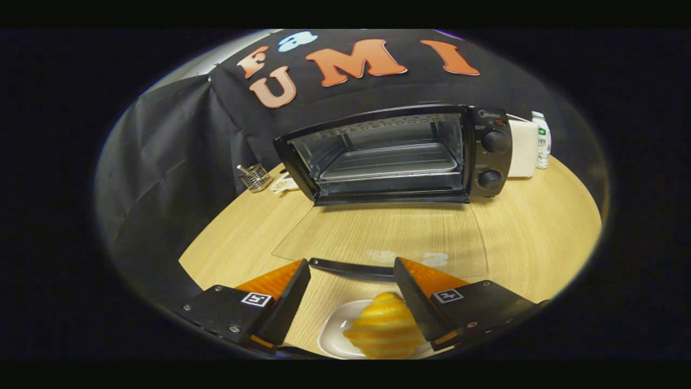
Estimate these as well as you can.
Along the viewing direction, how far away is point (x=356, y=91), in inches? Reply in plain English.

Point (x=356, y=91) sits 18.0 inches from the camera.

How far from the camera would you say point (x=231, y=145) is, in inches? Reply in plain English.

Point (x=231, y=145) sits 30.9 inches from the camera.

For the log: distance between point (x=209, y=296) and point (x=219, y=162), in inches? Reply in plain English.

The distance from point (x=209, y=296) to point (x=219, y=162) is 39.4 inches.

what is distance of point (x=209, y=296) to the camera
(in inches) Reply in plain English.

The estimated depth of point (x=209, y=296) from the camera is 3.0 inches.

What's the straight distance from point (x=356, y=91) over to point (x=420, y=253), in inches? Reply in plain English.

The actual distance between point (x=356, y=91) and point (x=420, y=253) is close to 23.4 inches.

Let me know how far beyond point (x=420, y=253) point (x=238, y=161) sits along the viewing direction. (in inches) Reply in plain English.

Along the optical axis, point (x=238, y=161) is offset behind point (x=420, y=253) by 25.3 inches.

